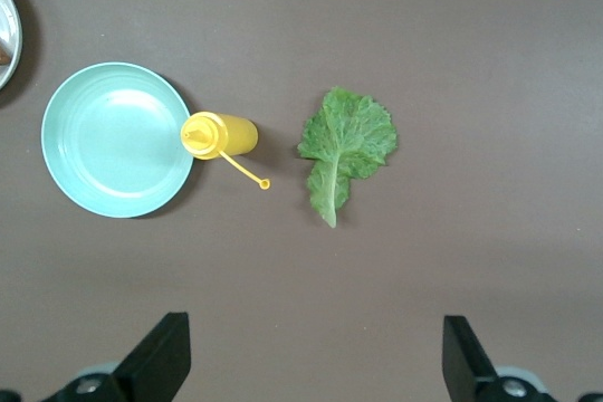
The forward distance from the fingertips along the gripper's axis to the yellow squeeze bottle is 26.5 cm.
Lining the jaws up with the lettuce leaf requires a translation of 1.6 cm to the right and 5.3 cm up.
Laterally, the yellow squeeze bottle lies away from the gripper tips by 12.1 cm to the left.
Looking down the gripper's axis, the fingertips are behind the lettuce leaf by 39.5 cm.
